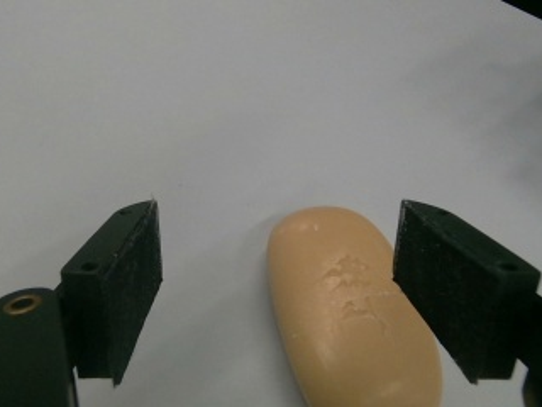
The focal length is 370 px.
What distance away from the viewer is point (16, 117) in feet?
0.634

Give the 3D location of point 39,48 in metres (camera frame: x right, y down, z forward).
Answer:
(-0.153, -0.103, 0.230)

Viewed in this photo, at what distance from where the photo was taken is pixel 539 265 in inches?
7.52

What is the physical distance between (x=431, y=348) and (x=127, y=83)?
21.2cm

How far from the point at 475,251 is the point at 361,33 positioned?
26.3 centimetres

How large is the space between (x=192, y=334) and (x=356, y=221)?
0.272 feet

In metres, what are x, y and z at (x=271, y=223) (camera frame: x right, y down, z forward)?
(0.000, 0.010, 0.181)

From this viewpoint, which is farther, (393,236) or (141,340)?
(393,236)

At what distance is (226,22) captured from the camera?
0.908 ft

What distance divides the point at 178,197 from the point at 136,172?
0.090 ft

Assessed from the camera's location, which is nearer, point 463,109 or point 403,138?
point 403,138

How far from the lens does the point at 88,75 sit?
0.728 ft

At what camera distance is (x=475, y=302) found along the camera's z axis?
0.075 meters

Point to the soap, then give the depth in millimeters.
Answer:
(349, 306), 135 millimeters

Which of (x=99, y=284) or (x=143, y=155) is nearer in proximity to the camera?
(x=99, y=284)

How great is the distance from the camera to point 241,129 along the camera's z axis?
0.214 m

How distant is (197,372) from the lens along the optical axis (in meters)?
0.137

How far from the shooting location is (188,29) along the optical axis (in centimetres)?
26.5
